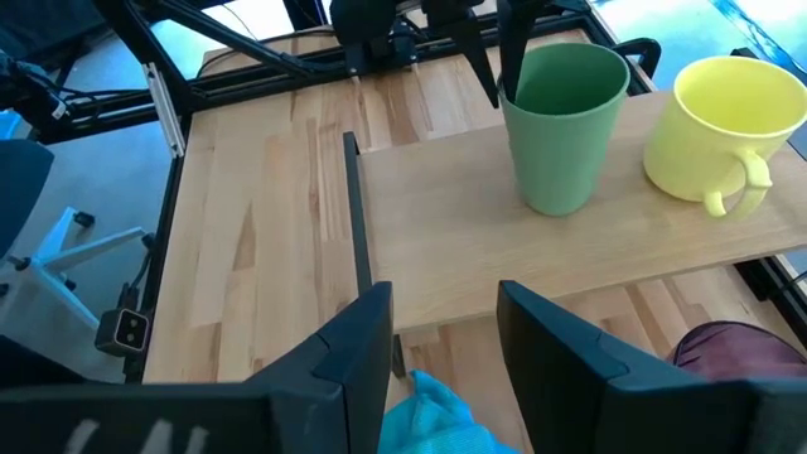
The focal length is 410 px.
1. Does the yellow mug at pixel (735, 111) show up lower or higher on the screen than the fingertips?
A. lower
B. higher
B.
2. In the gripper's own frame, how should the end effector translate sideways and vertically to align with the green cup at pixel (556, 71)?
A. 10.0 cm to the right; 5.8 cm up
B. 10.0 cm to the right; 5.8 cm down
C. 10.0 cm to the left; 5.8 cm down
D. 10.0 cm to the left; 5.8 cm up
A.
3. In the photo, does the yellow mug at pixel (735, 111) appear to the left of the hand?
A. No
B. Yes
A.
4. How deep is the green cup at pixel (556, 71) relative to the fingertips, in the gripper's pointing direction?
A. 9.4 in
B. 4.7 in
A.
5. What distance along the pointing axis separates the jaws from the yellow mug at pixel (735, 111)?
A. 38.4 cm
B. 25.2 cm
B.
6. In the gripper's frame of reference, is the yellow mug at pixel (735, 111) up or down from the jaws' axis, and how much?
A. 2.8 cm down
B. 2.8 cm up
B.
